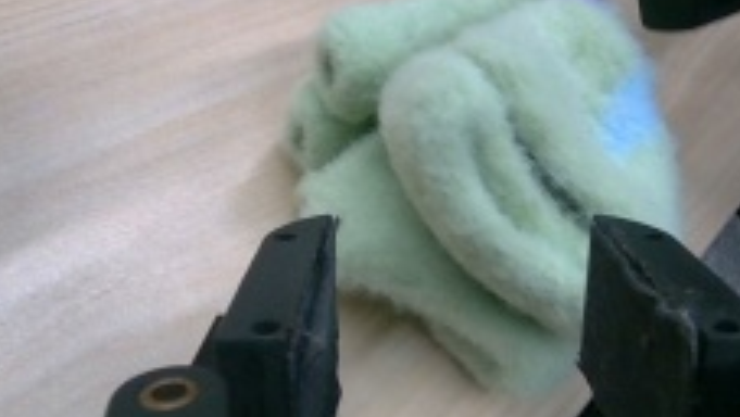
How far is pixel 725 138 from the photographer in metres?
0.261

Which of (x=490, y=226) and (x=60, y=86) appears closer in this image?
(x=490, y=226)

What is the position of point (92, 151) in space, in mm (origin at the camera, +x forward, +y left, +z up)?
(149, 57, 12)

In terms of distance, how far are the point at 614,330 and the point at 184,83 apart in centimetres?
11.9

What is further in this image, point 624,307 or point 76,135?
point 76,135

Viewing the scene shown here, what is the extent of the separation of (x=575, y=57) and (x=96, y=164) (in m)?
0.102

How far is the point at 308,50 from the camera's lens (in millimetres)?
191

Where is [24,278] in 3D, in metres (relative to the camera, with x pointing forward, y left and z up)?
(0.131, 0.062, -0.013)

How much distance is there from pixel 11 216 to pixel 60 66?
38mm

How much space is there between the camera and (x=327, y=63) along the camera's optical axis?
15.1 cm

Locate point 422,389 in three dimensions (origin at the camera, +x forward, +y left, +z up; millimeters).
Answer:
(154, -12, -40)

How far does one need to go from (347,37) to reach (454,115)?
0.032 meters

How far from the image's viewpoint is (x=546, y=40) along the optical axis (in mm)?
143

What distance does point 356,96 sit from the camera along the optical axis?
149 millimetres

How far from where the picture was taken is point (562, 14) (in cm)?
15.0

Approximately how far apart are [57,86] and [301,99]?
0.169ft

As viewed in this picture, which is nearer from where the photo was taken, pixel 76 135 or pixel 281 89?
pixel 76 135

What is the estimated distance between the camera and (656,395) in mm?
75

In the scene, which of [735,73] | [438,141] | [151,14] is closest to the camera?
[438,141]

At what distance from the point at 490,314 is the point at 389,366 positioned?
0.091 feet

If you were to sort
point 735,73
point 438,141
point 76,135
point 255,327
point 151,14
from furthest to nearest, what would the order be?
point 735,73
point 151,14
point 76,135
point 438,141
point 255,327

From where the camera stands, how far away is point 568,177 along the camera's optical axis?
136 mm

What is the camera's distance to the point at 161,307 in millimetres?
139
